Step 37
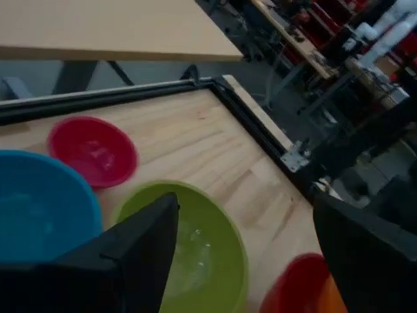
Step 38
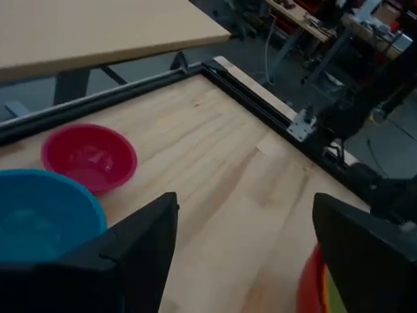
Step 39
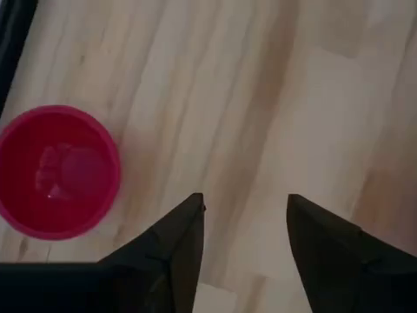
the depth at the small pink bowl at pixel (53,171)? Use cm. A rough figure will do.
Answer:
29
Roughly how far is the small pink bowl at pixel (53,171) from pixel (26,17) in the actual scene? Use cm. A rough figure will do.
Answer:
17
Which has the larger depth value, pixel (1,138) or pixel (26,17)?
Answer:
pixel (26,17)
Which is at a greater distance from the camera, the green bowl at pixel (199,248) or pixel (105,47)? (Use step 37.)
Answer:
pixel (105,47)
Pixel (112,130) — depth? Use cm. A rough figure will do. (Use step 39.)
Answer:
30
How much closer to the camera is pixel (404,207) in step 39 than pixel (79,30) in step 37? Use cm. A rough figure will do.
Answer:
29
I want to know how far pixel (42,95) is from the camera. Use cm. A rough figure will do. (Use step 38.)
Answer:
167
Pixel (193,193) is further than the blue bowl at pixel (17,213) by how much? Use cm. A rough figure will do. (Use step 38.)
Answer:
16
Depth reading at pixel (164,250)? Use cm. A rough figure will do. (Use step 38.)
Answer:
9
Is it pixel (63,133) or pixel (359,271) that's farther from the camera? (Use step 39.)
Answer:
pixel (63,133)
